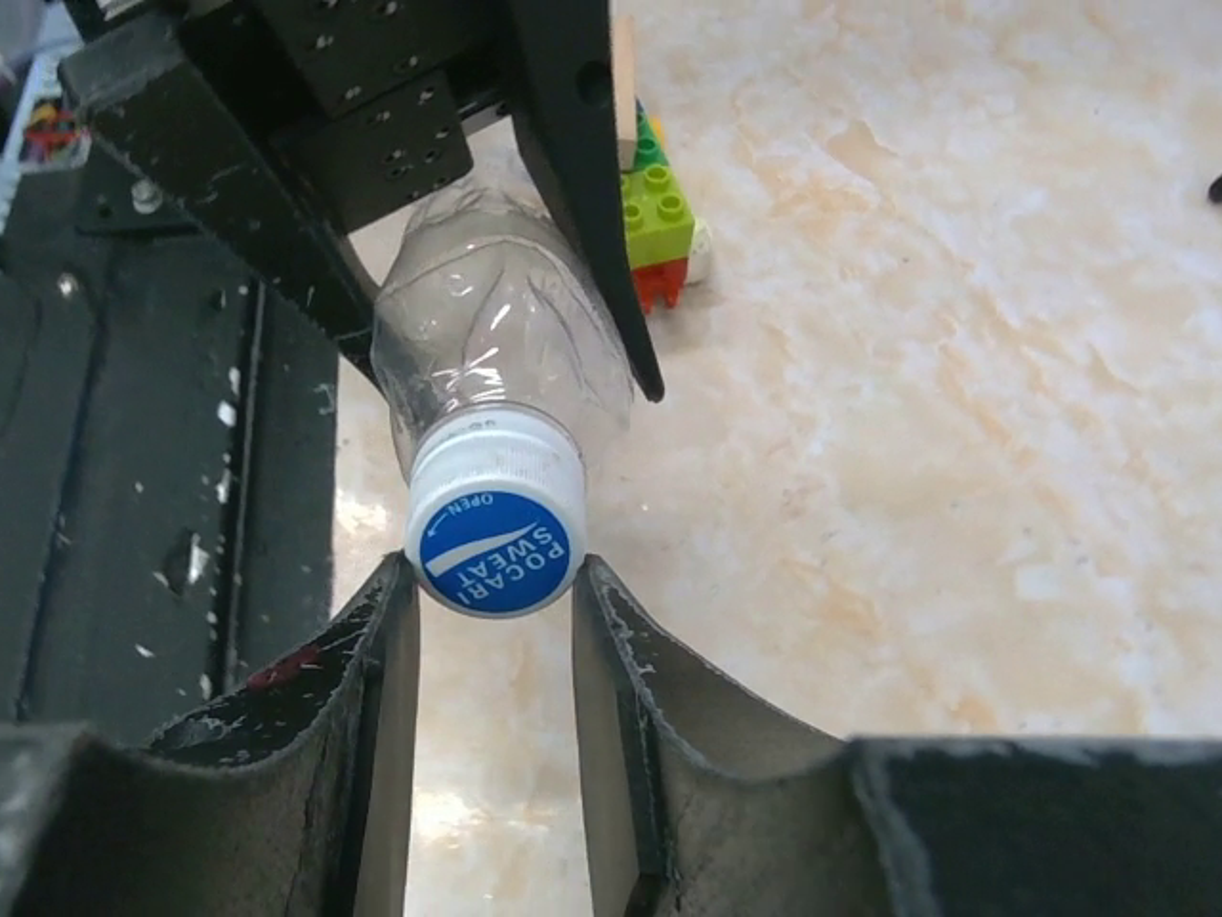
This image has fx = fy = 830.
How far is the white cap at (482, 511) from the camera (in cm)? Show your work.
Real span ≈ 2.7 cm
Endpoints: (411, 511), (585, 511)
Apparent span = 585 - 411 = 174 px
Depth = focal length · real span / apparent span = 830 · 2.7 / 174 = 12.9 cm
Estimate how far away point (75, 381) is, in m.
0.330
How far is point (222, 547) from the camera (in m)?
0.299
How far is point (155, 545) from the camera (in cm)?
29.9
